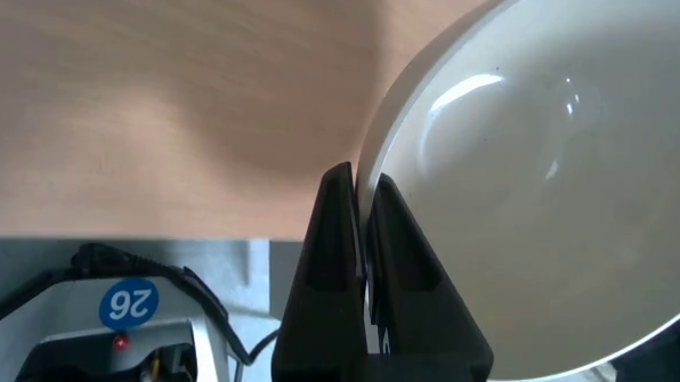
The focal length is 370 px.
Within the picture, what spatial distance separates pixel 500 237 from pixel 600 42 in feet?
0.289

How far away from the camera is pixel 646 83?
0.152 meters

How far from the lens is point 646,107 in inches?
6.15

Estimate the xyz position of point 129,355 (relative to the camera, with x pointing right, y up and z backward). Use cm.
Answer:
(-36.9, -28.8, -63.9)

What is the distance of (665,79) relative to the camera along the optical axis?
0.148 m

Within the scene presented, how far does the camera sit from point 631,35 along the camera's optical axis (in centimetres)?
13.9

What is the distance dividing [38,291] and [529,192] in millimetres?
679

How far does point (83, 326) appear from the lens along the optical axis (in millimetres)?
600

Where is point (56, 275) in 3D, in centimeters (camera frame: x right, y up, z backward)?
(-44.3, -13.2, -56.8)

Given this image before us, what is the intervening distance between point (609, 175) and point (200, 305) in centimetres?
72.9

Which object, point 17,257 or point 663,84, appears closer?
point 663,84

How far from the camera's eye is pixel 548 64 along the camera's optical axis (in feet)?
0.489

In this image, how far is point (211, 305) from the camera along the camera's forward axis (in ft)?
2.426

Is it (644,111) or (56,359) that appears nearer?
(644,111)

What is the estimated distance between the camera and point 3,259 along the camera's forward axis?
21.04 inches

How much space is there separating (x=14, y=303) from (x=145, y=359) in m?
0.228
